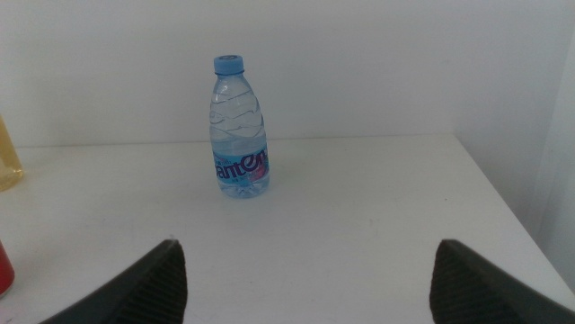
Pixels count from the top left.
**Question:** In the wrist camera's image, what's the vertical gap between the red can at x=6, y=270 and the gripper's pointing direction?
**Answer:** down by 146 millimetres

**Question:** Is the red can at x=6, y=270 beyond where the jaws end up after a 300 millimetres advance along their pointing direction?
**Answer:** no

